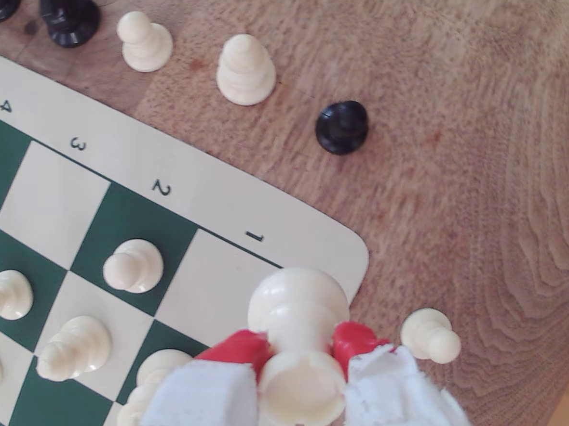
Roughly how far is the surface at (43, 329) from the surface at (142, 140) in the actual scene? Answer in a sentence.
Between the surface at (43, 329) and the surface at (142, 140), the distance is 8.2 cm.
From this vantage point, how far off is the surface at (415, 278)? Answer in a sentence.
Measured from the camera, the surface at (415, 278) is 21.1 cm away.
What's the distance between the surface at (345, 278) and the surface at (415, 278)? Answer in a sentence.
The estimated distance from the surface at (415, 278) to the surface at (345, 278) is 2.6 cm.
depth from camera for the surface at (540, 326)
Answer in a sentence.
The depth at the surface at (540, 326) is 21.2 cm.
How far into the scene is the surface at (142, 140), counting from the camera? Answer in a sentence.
From the look of it, the surface at (142, 140) is 20.9 cm from the camera.
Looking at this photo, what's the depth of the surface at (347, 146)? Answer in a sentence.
The depth at the surface at (347, 146) is 20.6 cm.
